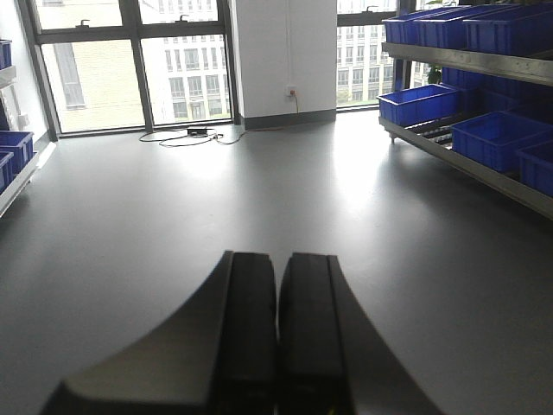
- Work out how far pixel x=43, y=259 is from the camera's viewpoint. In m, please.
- 2.02 metres
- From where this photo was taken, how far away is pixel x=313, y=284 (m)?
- 0.10 metres
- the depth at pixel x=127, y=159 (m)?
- 3.46 metres
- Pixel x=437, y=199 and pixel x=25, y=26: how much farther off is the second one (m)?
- 1.34 metres
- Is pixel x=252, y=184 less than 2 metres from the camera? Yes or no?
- no
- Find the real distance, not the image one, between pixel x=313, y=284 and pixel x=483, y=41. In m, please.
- 2.22 metres
